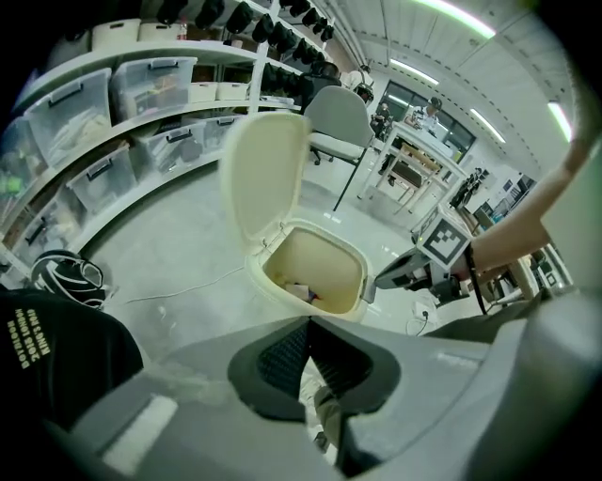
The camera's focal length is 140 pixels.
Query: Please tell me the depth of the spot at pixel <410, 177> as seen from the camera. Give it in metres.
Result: 1.120
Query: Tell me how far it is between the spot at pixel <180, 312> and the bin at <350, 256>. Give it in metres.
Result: 0.720
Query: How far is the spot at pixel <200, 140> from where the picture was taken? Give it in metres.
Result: 0.735
